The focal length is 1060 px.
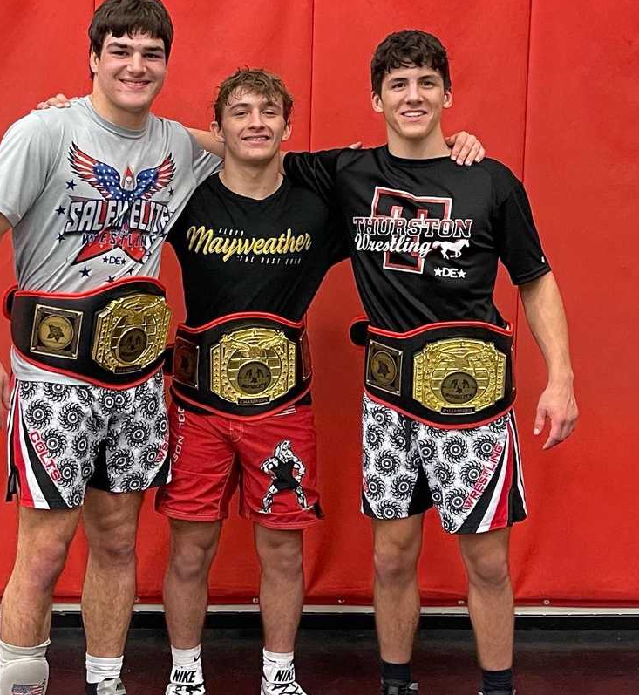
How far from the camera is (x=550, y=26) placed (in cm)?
291

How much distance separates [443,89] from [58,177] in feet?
2.75

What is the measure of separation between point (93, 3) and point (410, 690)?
1.93 m

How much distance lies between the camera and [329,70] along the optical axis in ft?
9.43

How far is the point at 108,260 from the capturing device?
218 cm

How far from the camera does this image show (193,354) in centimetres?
241

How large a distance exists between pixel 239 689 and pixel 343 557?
0.51 meters

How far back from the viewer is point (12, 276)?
288 centimetres

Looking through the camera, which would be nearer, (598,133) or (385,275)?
(385,275)

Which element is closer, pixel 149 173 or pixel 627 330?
pixel 149 173

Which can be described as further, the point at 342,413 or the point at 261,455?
the point at 342,413

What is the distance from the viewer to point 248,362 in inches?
93.7

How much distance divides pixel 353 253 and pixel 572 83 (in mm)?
955

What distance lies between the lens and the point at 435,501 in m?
2.35

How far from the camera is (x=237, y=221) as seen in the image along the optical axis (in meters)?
2.36

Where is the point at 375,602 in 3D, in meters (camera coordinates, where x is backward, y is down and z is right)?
(-2.47, 0.60, 0.13)

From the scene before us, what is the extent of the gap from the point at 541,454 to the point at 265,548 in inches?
37.5

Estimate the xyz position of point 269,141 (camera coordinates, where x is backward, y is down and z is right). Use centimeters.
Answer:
(-233, -45, -11)

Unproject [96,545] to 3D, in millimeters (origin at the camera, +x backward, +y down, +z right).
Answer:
(-2346, 444, -501)

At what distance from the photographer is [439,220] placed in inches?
89.5

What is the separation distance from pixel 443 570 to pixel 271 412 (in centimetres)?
95
